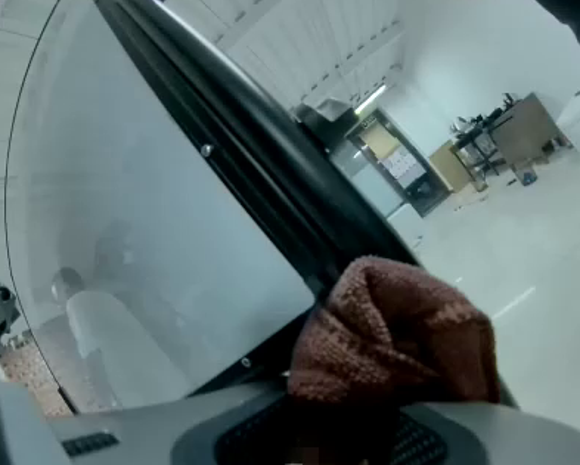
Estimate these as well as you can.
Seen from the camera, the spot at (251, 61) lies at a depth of 2.09 metres.
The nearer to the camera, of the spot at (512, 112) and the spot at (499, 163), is the spot at (512, 112).
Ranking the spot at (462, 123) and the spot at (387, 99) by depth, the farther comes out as the spot at (387, 99).
